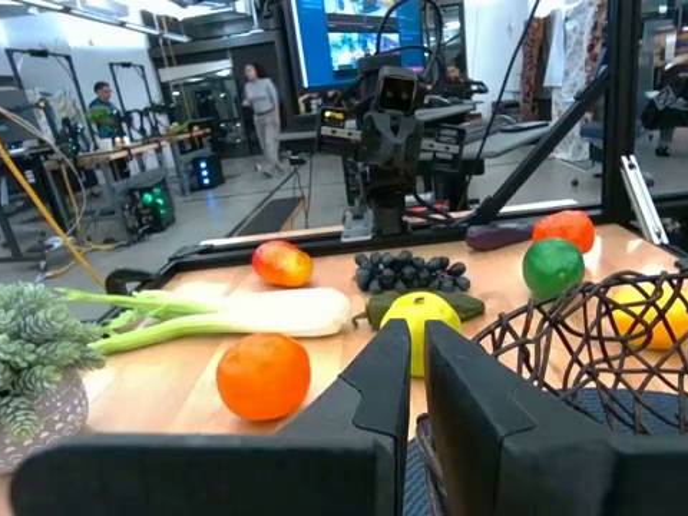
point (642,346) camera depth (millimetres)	376
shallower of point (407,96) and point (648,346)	point (648,346)
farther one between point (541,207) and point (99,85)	point (99,85)
